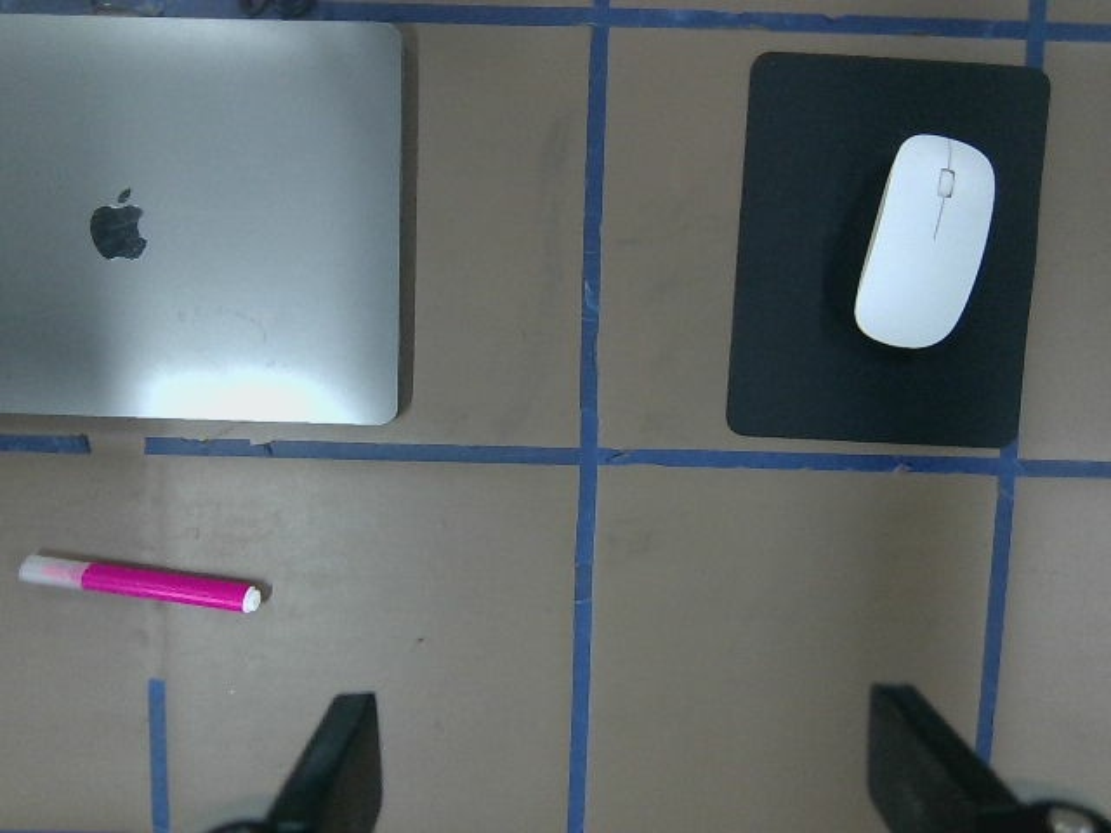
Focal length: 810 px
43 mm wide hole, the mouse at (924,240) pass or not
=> No
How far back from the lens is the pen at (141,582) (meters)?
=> It's 0.454 m away.
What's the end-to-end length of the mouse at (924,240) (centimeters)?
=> I'd guess 11.3 cm.
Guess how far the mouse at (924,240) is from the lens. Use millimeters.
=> It's about 425 mm away.
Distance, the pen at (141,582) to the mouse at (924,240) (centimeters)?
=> It's about 46.7 cm.
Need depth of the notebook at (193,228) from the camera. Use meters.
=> The notebook at (193,228) sits about 0.438 m away.
